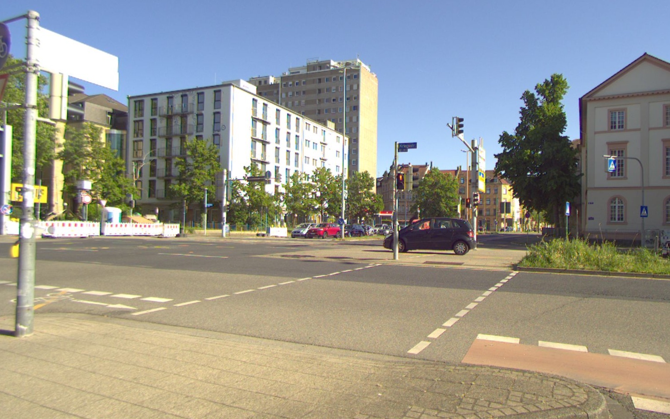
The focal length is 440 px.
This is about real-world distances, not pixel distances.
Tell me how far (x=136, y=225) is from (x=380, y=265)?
105 feet

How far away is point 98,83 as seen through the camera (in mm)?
6162

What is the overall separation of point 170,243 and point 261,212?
26974 millimetres

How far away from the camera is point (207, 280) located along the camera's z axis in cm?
933

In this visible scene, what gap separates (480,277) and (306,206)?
193 feet

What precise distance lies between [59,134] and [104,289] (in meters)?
65.6

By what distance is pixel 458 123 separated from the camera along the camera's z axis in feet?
67.0

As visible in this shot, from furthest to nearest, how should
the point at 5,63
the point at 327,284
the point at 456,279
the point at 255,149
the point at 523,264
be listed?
the point at 255,149 → the point at 523,264 → the point at 456,279 → the point at 327,284 → the point at 5,63

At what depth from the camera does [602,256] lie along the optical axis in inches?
468

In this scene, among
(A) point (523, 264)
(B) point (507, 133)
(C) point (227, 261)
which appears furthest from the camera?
(B) point (507, 133)

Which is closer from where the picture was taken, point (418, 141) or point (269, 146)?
point (418, 141)

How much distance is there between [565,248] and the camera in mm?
12845

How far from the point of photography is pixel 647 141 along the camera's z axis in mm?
36097

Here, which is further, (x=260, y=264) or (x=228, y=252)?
(x=228, y=252)

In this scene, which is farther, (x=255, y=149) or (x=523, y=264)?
(x=255, y=149)

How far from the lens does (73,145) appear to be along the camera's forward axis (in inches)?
2023

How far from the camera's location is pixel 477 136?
1053 inches

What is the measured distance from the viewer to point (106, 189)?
180ft

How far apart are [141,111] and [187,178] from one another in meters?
19.3

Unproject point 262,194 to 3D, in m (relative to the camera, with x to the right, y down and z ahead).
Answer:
(-9.05, -1.81, 55.63)

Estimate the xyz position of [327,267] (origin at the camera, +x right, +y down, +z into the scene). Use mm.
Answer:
(-187, 1516, 11935)

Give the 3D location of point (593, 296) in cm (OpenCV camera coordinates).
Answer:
(477, 154, 782)

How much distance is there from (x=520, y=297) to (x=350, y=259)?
7102mm
